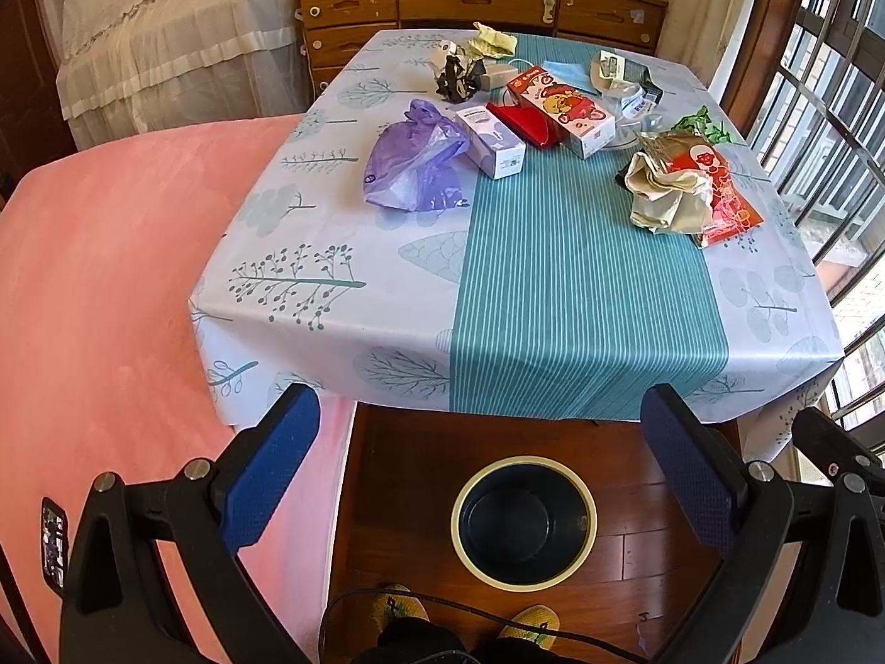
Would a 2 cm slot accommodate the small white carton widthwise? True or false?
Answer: False.
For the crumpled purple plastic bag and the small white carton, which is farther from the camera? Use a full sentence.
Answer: Of the crumpled purple plastic bag and the small white carton, the one farther from the camera is the small white carton.
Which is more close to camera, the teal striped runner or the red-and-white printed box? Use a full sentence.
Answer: In the depth comparison of the teal striped runner and the red-and-white printed box, the closer one is the teal striped runner.
